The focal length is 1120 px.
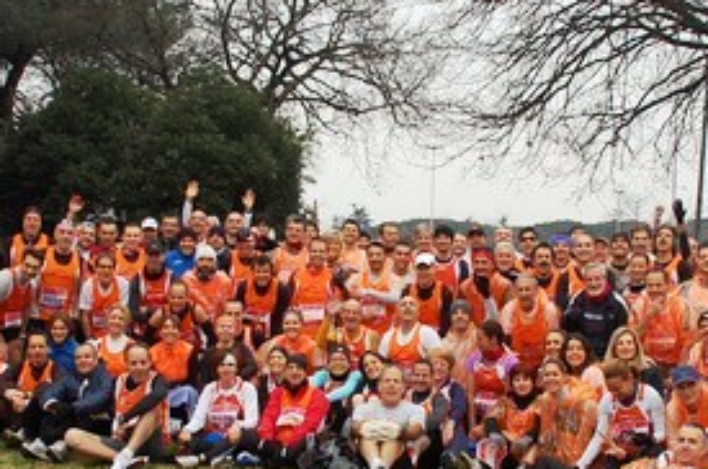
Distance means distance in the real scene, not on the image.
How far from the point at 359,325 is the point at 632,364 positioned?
2.62m

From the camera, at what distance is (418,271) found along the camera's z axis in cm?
995

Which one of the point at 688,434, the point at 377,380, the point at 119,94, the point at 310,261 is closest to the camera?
the point at 688,434

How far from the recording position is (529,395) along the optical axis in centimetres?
893

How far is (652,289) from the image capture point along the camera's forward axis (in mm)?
9294

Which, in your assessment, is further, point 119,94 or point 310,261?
point 119,94

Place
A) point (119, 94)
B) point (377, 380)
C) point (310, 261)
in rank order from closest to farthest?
point (377, 380)
point (310, 261)
point (119, 94)

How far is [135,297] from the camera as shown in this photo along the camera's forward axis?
10442 millimetres

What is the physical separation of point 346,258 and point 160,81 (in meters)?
23.0

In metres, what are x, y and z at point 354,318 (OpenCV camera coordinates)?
(0.00, 0.73, 9.73)

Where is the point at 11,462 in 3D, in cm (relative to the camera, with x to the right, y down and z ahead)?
(-278, 186, 907)

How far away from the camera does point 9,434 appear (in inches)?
383

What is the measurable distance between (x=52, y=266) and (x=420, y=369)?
12.7 ft

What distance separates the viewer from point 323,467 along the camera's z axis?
27.5ft

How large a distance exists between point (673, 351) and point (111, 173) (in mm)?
19449

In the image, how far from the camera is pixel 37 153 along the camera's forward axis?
27.3 m

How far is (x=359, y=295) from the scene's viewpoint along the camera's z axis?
1027cm

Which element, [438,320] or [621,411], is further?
[438,320]

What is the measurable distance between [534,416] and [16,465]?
4.18m

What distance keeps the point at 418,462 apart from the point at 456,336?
1.13 m

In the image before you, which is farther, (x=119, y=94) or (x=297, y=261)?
(x=119, y=94)

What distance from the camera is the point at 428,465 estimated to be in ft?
29.8

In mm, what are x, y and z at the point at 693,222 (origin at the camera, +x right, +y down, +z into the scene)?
(8874, -294, 29108)
